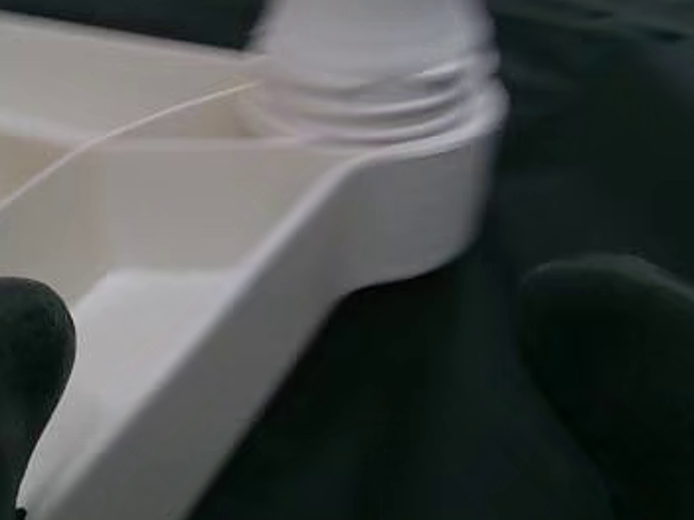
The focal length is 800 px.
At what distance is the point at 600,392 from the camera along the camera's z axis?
8.7 centimetres

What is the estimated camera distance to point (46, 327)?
0.294 ft

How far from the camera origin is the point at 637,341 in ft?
0.283

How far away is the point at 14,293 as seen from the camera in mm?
88

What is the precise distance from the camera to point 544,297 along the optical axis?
99 mm

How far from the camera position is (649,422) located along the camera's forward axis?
8.1cm

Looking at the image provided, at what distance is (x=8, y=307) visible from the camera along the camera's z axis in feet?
0.272
